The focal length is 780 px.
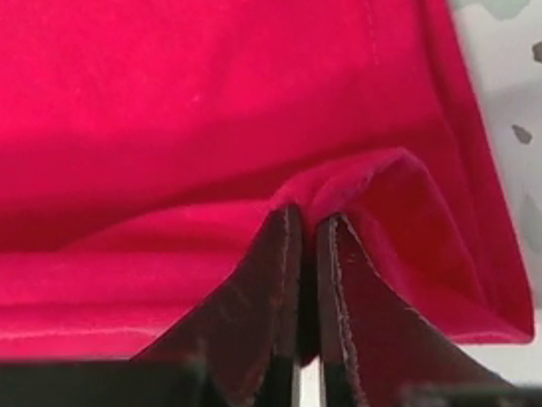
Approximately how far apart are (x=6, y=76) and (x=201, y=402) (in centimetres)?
19.9

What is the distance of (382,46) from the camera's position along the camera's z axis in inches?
6.81

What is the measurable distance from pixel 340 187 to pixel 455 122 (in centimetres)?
3.4

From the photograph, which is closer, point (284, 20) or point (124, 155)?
point (284, 20)

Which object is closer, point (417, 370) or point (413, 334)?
point (417, 370)

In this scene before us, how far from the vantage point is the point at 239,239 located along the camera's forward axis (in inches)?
8.10

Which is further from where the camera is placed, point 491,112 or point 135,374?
point 491,112

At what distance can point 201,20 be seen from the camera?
0.621ft

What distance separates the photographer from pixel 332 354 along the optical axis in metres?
0.08

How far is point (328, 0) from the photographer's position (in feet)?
0.57

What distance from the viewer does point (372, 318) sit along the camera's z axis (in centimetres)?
9.4

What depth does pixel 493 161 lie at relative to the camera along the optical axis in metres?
0.18

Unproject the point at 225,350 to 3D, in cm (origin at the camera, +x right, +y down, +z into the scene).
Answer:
(-0.5, 1.5, 8.4)

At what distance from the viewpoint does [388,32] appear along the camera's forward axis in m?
0.17

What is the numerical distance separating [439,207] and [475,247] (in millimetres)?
14

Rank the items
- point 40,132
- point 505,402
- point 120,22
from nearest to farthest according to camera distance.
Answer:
point 505,402, point 120,22, point 40,132

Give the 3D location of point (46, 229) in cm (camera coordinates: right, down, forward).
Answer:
(-6.6, 0.7, 23.6)

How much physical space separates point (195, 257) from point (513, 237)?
8.3cm

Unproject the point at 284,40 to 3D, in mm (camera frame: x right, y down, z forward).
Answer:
(3, -39, 183)

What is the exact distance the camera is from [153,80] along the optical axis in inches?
7.93

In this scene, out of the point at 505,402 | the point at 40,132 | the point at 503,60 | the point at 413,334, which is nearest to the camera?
the point at 505,402

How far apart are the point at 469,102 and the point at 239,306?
3.76 inches

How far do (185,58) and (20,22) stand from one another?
5.0 cm
